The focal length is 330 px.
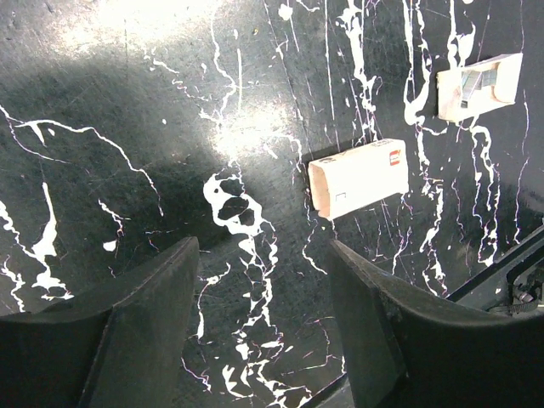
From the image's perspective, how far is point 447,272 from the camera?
0.916 feet

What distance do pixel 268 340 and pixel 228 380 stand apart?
1.46 inches

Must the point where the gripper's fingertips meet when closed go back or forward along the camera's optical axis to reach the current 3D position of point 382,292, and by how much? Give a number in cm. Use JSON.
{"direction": "back", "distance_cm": 6.4}

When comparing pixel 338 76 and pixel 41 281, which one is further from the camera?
pixel 338 76

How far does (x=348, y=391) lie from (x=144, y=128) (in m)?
0.268

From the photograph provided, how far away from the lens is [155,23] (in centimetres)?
13.4

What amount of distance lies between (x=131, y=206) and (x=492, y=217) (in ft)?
0.930

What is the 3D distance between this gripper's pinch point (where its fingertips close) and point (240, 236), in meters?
0.037

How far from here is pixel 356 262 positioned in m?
0.111

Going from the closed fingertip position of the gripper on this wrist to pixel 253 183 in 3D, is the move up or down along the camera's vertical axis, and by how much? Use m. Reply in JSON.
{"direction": "up", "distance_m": 0.031}

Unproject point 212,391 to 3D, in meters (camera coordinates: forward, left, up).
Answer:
(0.216, 0.035, -0.121)

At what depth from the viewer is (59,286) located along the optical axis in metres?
0.154

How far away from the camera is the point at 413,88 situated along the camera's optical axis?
19.8 centimetres

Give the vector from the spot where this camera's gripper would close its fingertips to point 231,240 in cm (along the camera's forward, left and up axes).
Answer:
(3.4, 1.7, -0.1)

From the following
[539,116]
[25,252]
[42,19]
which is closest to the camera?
[42,19]

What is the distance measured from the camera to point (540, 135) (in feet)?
0.874

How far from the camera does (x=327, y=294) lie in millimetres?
229

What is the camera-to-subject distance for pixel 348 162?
17.6 cm

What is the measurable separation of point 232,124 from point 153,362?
0.358 ft

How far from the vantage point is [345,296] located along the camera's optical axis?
4.52 inches

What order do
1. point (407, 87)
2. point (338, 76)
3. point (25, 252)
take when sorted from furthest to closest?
point (407, 87)
point (338, 76)
point (25, 252)

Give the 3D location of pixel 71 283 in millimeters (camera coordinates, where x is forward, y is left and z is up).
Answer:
(156, 92, -36)

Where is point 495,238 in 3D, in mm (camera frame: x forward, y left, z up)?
(292, -204, -28)

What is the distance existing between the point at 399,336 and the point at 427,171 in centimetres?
18.5

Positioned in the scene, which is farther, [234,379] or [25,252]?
[234,379]

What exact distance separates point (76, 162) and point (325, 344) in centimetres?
20.4

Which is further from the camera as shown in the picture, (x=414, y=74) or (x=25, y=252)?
(x=414, y=74)
